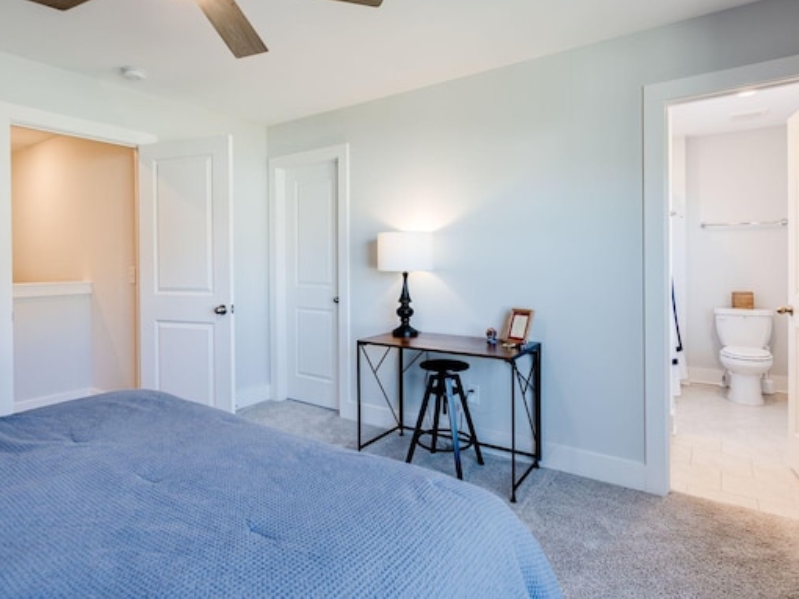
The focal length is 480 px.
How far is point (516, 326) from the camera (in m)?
2.780
